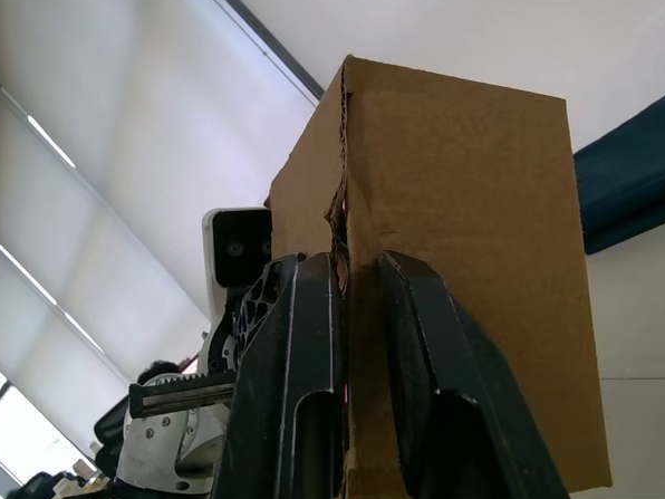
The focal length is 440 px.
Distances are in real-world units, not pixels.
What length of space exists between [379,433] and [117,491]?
24.1 cm

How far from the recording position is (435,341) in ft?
0.215

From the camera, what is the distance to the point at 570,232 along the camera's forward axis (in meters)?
0.120

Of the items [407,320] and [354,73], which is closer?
[407,320]

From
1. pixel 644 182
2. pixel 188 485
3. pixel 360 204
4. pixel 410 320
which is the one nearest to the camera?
pixel 410 320

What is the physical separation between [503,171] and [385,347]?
0.058 metres

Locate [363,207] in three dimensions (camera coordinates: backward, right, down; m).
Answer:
(-0.102, 0.007, -0.010)

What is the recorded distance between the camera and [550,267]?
11.4 centimetres

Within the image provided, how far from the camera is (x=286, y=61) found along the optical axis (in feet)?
3.005

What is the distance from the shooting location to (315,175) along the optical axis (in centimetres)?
12.5

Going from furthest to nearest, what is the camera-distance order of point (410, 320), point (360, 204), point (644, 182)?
point (644, 182)
point (360, 204)
point (410, 320)

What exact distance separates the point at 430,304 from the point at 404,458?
0.080 ft

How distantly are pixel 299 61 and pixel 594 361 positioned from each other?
0.909 meters

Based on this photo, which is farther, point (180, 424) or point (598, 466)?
point (180, 424)

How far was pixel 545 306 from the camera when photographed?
111 mm

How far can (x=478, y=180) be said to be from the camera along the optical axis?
0.113 meters

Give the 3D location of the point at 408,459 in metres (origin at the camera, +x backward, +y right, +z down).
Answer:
(-0.067, 0.012, 0.032)

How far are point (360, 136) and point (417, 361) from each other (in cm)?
6.1

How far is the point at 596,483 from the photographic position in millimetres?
110

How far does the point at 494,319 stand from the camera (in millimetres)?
106

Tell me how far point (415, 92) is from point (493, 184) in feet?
0.104

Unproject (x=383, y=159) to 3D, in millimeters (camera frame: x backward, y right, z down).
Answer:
(-107, 12, -22)

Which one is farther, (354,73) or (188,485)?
(188,485)
